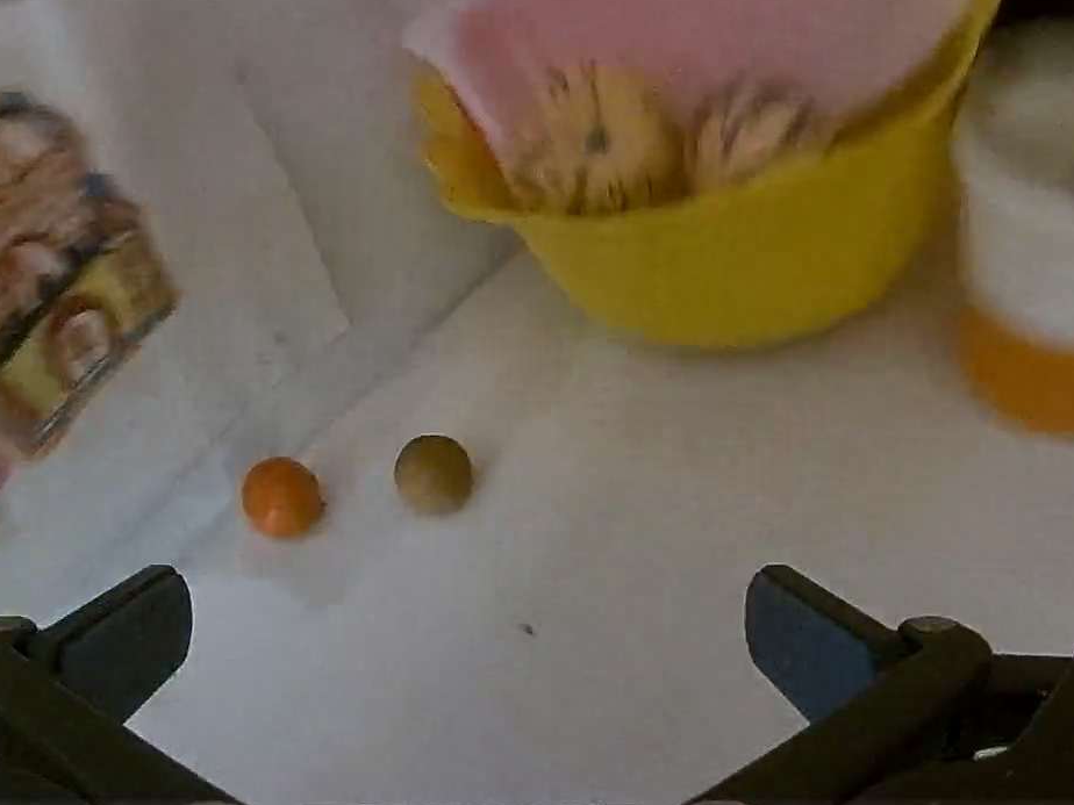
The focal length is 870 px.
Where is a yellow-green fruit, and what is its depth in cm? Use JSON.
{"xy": [435, 479], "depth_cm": 33.1}
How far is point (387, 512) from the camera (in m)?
0.345
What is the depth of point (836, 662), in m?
0.094
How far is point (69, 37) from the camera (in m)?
0.257
